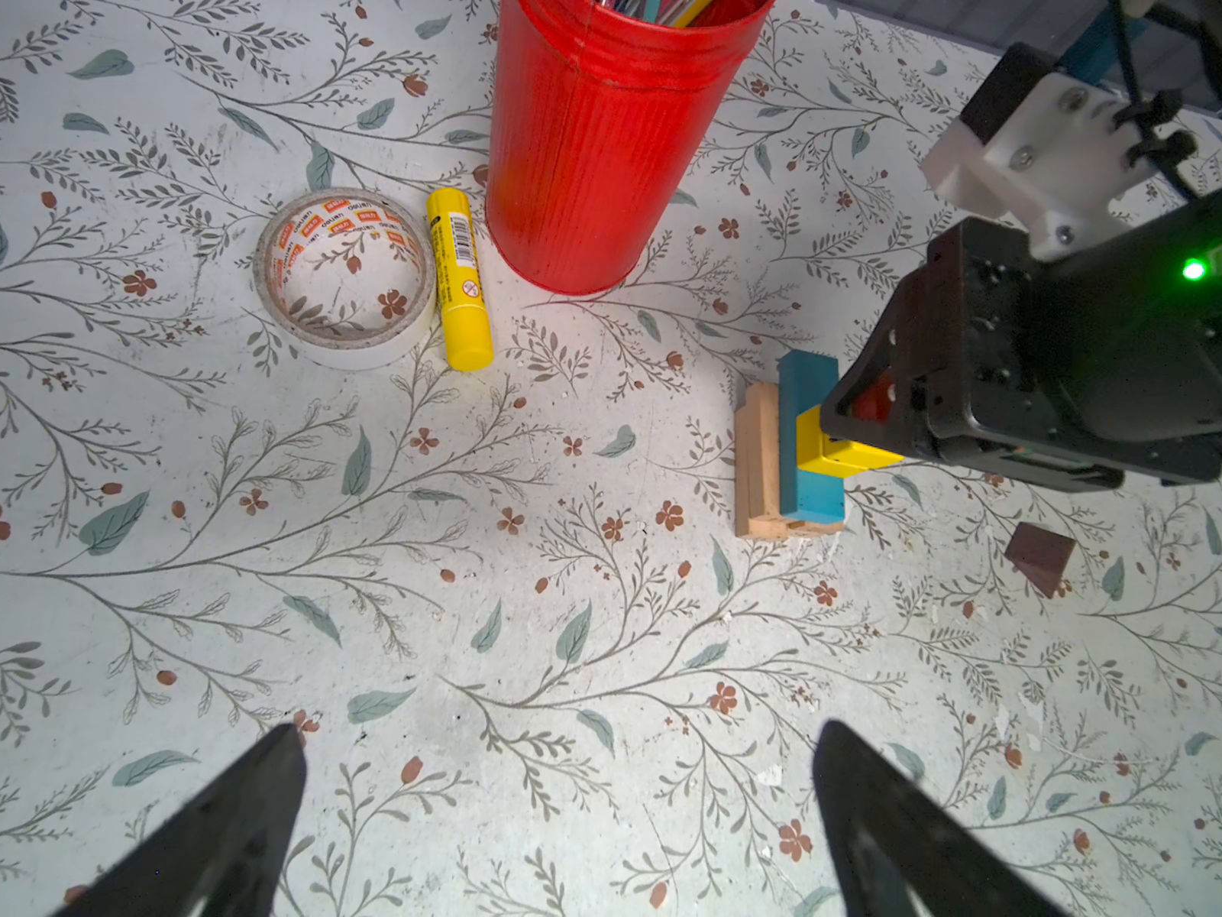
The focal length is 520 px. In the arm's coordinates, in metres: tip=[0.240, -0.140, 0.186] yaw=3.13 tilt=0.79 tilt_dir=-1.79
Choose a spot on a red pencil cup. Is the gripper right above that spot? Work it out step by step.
Red pencil cup: at (611, 87)
Where the gripper would land: (483, 678)
Offset right in the image ≈ 0.033 m
Offset up in the image ≈ 0.208 m
Image right, in the arm's axes = (cos(yaw), sin(yaw)) = (cos(3.13), sin(3.13)) = (-1.000, 0.012)
Image up, in the arm's axes = (-sin(yaw), cos(yaw)) = (-0.012, -1.000)
Move = offset right * image right + offset up * image up = 0.033 * (-1.000, 0.012) + 0.208 * (-0.012, -1.000) = (-0.035, -0.208) m
Goal = tip + move = (0.240, -0.140) + (-0.035, -0.208) = (0.205, -0.348) m
Length of the move = sqrt((-0.035)^2 + (-0.208)^2) = 0.211 m
Lined up (within 0.02 m)? 0.211 >= 0.02, so no
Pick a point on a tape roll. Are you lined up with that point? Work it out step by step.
Tape roll: at (336, 227)
Where the gripper would land: (483, 678)
Offset right in the image ≈ -0.094 m
Offset up in the image ≈ 0.232 m
Image right, in the arm's axes = (cos(yaw), sin(yaw)) = (cos(3.13), sin(3.13)) = (-1.000, 0.012)
Image up, in the arm's axes = (-sin(yaw), cos(yaw)) = (-0.012, -1.000)
Move = offset right * image right + offset up * image up = -0.094 * (-1.000, 0.012) + 0.232 * (-0.012, -1.000) = (0.091, -0.233) m
Goal = tip + move = (0.240, -0.140) + (0.091, -0.233) = (0.331, -0.373) m
Length of the move = sqrt(0.091^2 + (-0.233)^2) = 0.250 m
Lined up (within 0.02 m)? 0.250 >= 0.02, so no
